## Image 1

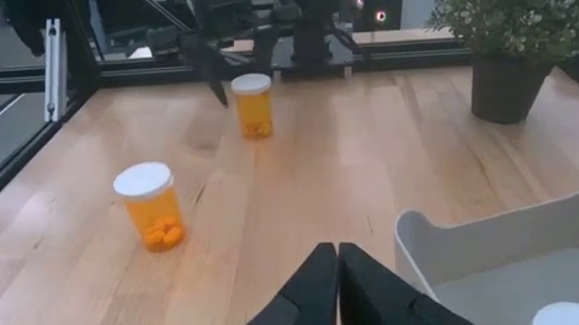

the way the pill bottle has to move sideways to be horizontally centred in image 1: right.
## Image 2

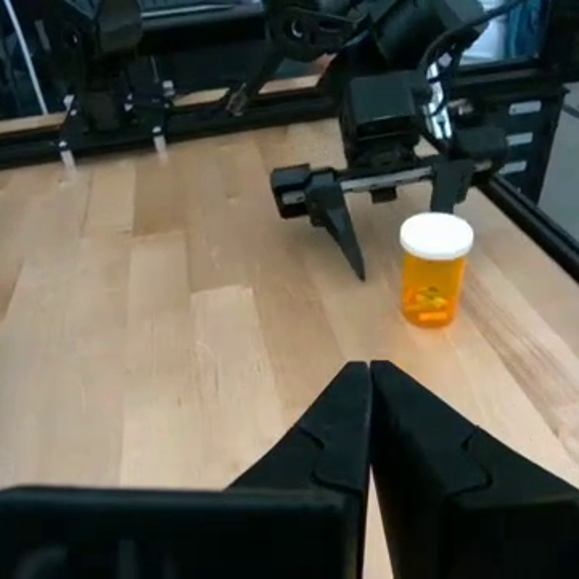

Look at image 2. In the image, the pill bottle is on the right.
